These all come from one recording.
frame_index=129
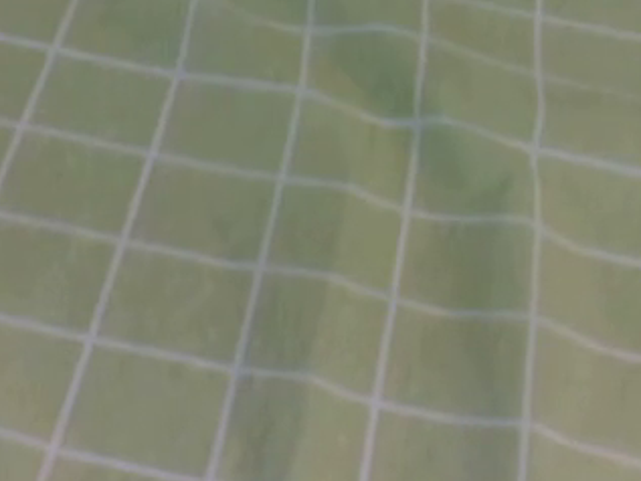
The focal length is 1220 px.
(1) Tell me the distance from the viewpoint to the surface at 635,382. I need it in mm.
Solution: 408 millimeters
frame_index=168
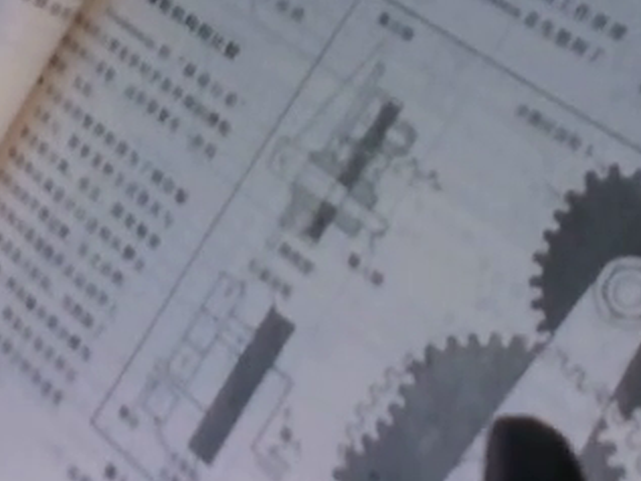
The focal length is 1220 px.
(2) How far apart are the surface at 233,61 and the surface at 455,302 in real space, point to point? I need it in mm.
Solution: 71 millimeters
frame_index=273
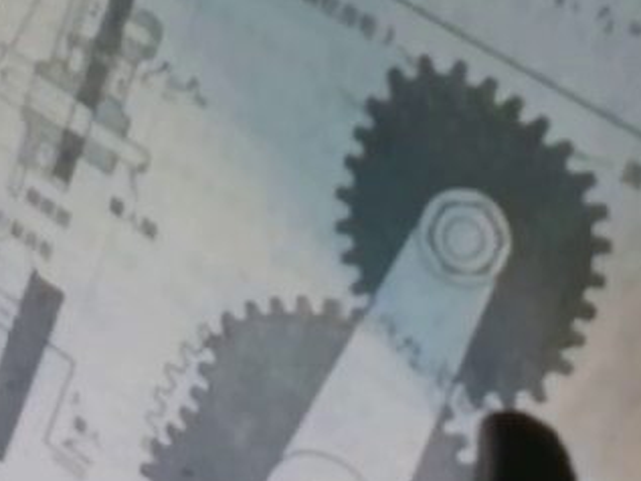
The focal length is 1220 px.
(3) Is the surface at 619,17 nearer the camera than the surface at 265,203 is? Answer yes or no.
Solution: Yes
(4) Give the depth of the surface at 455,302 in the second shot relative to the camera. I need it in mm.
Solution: 224 millimeters
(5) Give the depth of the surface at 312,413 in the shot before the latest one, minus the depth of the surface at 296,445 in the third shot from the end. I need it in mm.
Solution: -144 millimeters
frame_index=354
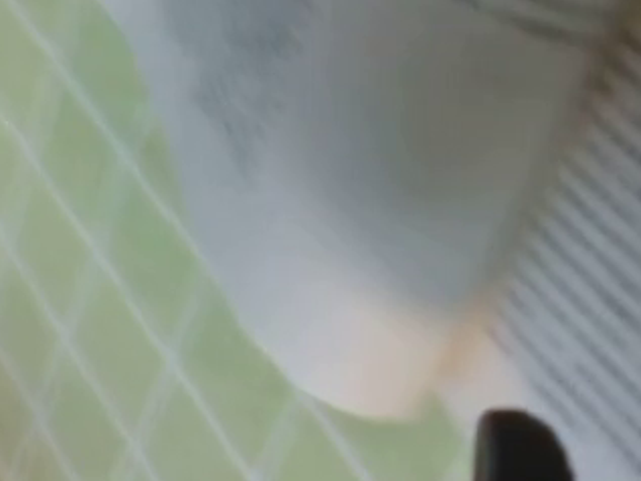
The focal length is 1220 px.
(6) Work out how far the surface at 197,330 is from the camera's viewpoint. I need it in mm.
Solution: 369 millimeters
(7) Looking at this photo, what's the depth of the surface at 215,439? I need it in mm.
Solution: 369 millimeters
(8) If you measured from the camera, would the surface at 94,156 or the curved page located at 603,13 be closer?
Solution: The curved page located at 603,13
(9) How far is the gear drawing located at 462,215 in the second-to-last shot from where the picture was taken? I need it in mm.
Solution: 144 millimeters
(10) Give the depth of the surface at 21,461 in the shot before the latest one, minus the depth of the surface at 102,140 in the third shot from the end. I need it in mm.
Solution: -74 millimeters
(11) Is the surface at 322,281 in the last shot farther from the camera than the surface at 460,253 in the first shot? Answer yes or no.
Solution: No
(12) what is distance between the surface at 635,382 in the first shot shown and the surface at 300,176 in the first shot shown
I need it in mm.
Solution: 133 millimeters
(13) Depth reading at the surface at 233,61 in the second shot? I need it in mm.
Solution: 252 millimeters
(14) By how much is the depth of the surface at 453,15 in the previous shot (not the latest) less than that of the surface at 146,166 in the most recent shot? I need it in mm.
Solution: 238 millimeters
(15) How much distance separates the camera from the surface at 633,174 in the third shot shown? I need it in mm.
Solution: 133 millimeters
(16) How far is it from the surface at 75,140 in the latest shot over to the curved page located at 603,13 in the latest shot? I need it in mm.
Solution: 222 millimeters
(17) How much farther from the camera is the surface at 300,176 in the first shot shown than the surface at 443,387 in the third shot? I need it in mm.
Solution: 283 millimeters
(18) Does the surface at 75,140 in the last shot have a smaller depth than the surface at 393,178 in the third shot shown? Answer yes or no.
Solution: No
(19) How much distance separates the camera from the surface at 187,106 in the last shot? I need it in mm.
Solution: 339 millimeters
